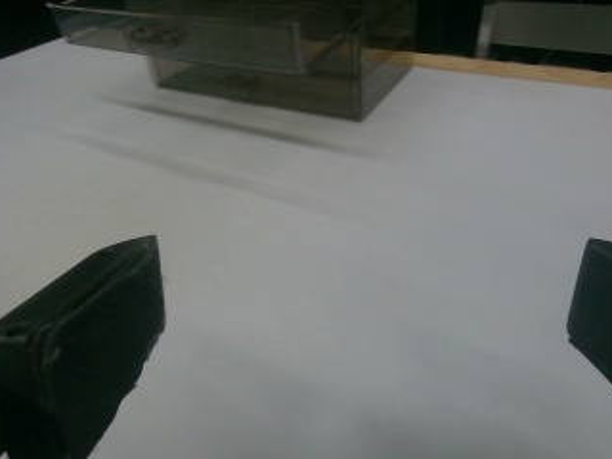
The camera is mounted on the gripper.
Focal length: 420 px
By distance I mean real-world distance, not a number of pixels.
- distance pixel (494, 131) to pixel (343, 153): 11.9 centimeters.
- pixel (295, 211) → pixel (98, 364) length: 20.0 centimeters.
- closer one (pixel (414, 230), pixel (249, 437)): Pixel (249, 437).
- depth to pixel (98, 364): 6.7 centimeters.
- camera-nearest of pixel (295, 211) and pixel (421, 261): Pixel (421, 261).
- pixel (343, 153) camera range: 30.8 centimeters.
